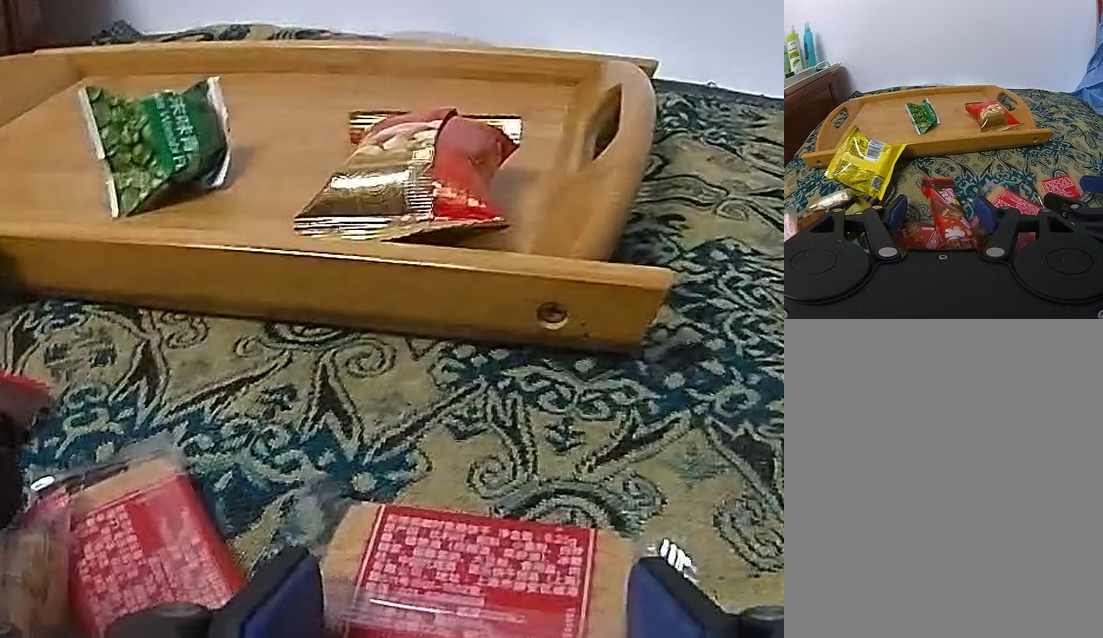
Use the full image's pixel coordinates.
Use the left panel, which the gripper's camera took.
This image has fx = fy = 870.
Distance of the red-gold packet at (418, 177) from the lens?
(A) 25.5 cm
(B) 16.2 cm
(C) 40.0 cm
(D) 62.9 cm
=> (A) 25.5 cm
Depth estimate for pixel (392, 536), please.
(A) 6.2 cm
(B) 30.6 cm
(C) 10.6 cm
(D) 18.0 cm
=> (D) 18.0 cm
How far does the red cracker packet at (477, 578) lie from the point of view of this shot?
(A) 24.0 cm
(B) 17.0 cm
(C) 12.0 cm
(D) 34.0 cm
=> (B) 17.0 cm
Compute the depth of pixel (259, 491) in camera coordinates.
(A) 42.9 cm
(B) 9.5 cm
(C) 20.2 cm
(D) 90.8 cm
=> (C) 20.2 cm
Judging by depth only, is pixel (381, 466) nearer to the viewer than the green packet at (159, 141)?
(A) No
(B) Yes
=> (B) Yes
